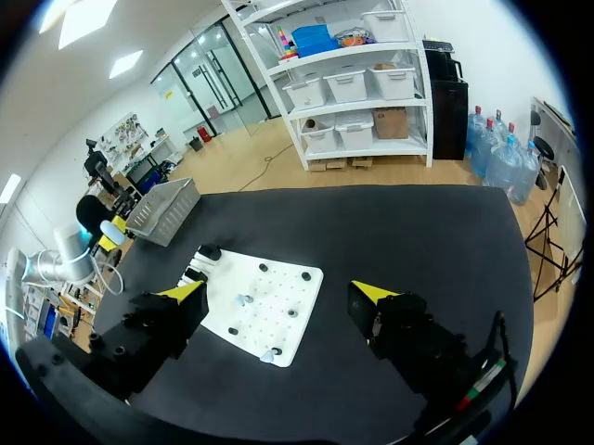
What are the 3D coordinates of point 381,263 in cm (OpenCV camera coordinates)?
(14.3, 7.0, 26.0)

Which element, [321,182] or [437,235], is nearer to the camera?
[437,235]

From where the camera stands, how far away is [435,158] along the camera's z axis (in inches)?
49.62

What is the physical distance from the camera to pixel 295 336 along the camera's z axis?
0.232 metres

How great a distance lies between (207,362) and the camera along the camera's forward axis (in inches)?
9.53

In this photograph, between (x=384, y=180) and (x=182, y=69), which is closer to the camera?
(x=384, y=180)

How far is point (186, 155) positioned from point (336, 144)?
13.657 ft

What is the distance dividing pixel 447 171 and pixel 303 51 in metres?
1.433

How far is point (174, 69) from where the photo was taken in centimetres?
298.1

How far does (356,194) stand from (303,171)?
1.539 m

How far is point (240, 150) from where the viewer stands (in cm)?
288.5

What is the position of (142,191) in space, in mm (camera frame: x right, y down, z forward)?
(-2787, -489, 3083)

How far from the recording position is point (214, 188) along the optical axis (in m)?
2.346

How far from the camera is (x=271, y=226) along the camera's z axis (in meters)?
0.402

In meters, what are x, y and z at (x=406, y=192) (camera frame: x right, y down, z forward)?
(0.234, -0.046, 0.324)

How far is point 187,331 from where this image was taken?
72mm

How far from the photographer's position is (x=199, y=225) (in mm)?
516

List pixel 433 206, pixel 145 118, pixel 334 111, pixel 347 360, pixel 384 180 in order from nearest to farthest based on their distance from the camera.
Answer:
pixel 347 360 < pixel 433 206 < pixel 334 111 < pixel 384 180 < pixel 145 118

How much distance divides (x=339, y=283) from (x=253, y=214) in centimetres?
25.9

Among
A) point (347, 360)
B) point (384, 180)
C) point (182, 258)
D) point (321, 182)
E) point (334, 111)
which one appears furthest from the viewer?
point (321, 182)

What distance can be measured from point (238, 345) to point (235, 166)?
100.23 inches

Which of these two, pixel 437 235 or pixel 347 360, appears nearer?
pixel 347 360

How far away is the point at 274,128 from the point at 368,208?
307.1 cm
